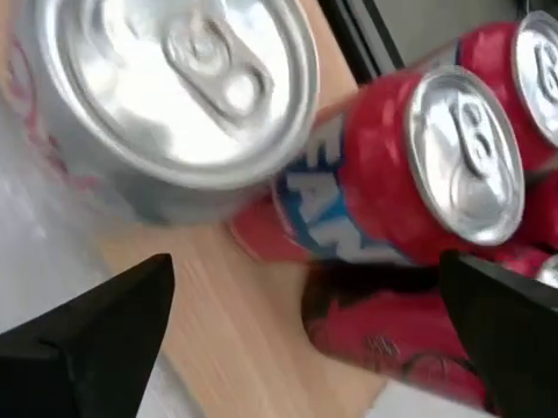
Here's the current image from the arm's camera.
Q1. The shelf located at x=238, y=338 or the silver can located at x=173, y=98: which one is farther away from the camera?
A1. I think the shelf.

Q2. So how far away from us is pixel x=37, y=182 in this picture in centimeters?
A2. Its depth is about 20.2 cm.

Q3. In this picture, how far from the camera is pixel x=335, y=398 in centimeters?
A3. I'd say 23.2 cm.

